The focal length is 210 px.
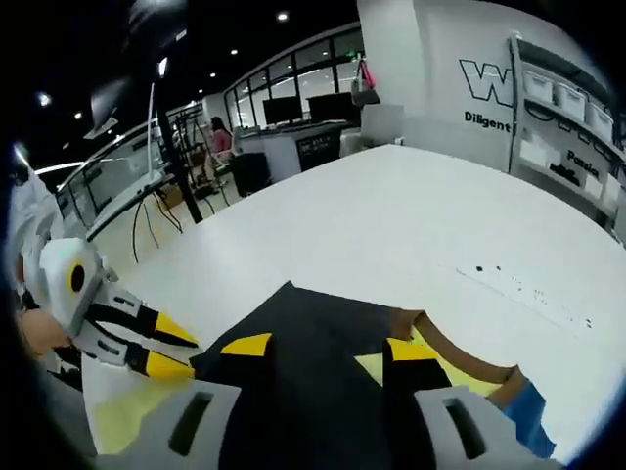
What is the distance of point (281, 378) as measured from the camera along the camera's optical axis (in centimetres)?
13.6

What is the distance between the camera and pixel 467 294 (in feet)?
0.595

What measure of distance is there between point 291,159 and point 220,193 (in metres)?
1.768

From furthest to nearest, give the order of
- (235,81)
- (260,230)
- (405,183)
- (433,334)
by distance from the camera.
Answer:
1. (235,81)
2. (405,183)
3. (260,230)
4. (433,334)

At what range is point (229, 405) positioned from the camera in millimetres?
45

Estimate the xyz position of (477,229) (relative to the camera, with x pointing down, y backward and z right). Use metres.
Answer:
(-0.025, -0.265, 0.246)

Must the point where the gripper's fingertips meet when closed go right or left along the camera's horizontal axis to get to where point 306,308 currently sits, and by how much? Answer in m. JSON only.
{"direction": "left", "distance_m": 0.029}

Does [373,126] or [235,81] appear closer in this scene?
[373,126]

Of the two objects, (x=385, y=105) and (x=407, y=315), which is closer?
(x=407, y=315)

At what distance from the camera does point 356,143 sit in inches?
76.23

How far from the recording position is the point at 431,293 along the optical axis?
7.58 inches

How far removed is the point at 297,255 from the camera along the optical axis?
269 mm

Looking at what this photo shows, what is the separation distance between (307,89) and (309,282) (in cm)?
409.5

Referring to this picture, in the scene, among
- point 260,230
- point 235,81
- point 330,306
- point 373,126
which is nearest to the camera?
point 330,306

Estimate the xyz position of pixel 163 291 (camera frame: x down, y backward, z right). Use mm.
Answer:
(69, -236, -243)

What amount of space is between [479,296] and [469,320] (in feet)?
0.125

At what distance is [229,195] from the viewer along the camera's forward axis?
2.709 metres

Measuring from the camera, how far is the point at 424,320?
0.166 metres

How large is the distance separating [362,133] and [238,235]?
2.034 meters

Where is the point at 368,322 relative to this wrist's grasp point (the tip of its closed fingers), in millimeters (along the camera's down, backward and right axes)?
(14, -47, 28)

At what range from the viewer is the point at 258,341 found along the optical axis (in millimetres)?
95

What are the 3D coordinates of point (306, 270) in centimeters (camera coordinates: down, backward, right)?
(3.0, -24.3, -2.2)

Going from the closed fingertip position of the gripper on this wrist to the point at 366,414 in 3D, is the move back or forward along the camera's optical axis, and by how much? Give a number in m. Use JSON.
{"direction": "back", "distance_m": 0.019}

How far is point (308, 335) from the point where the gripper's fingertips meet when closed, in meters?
0.054

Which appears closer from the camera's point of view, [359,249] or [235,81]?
[359,249]

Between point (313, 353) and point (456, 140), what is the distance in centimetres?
97.0

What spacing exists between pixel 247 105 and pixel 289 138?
163.79 inches
